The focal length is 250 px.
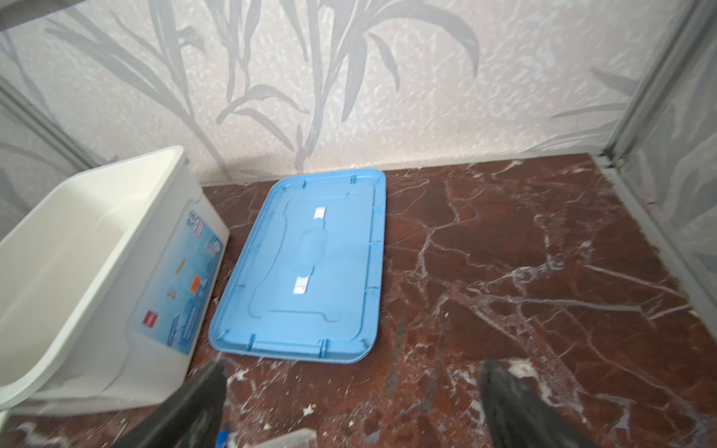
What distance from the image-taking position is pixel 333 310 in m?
0.351

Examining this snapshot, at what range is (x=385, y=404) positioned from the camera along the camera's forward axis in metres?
0.277

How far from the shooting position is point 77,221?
42.0 centimetres

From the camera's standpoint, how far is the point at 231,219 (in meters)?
0.535

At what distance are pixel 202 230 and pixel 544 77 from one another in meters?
0.593

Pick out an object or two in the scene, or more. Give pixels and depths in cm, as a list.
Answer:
- big white tub (77, 252): 40.9 cm

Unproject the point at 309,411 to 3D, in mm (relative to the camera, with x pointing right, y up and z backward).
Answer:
(-45, -199, -289)

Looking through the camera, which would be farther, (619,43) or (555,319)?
(619,43)

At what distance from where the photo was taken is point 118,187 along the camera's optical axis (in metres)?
0.434

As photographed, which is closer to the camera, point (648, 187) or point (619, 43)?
point (619, 43)

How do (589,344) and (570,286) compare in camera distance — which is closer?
(589,344)

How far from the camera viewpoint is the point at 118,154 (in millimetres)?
667

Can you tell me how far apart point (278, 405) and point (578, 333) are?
0.348m

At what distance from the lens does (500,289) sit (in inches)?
12.70

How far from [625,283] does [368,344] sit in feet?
1.014

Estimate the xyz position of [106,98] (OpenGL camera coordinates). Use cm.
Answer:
(-52.7, 26.0, -54.9)

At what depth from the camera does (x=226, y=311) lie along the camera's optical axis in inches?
15.29

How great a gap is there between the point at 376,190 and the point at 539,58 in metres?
0.309
